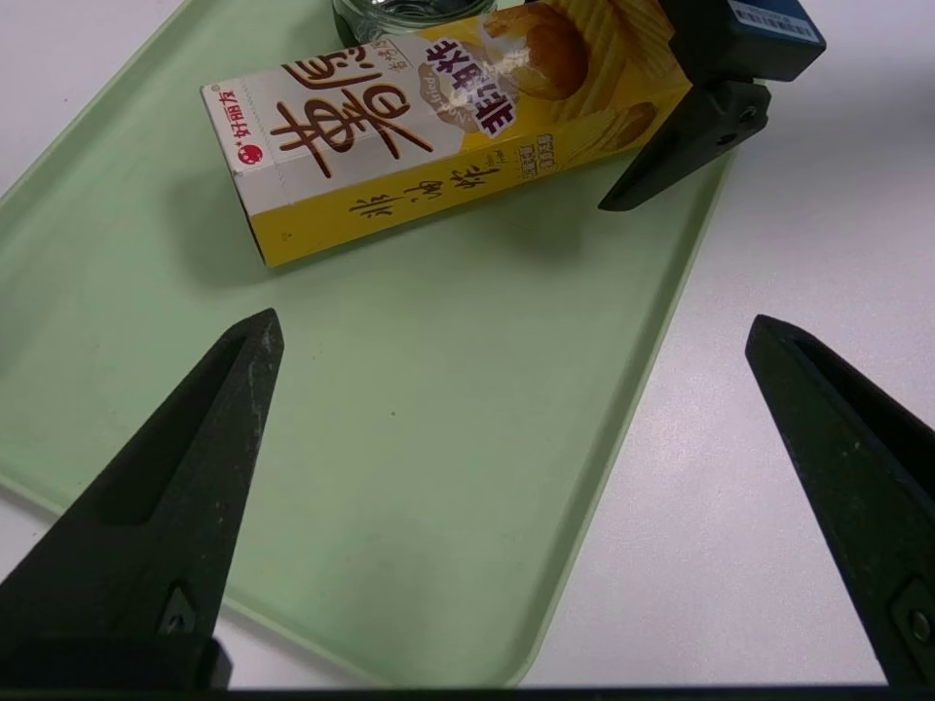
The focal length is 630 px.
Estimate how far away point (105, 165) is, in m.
0.274
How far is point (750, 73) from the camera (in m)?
0.199
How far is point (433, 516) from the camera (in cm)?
24.0
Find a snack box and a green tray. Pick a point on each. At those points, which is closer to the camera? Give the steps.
Snack box: pixel (393, 128), depth ≈ 22.8 cm
Green tray: pixel (476, 322), depth ≈ 26.9 cm
Compare the depths: 22.8 < 26.9
Closer to the camera: snack box
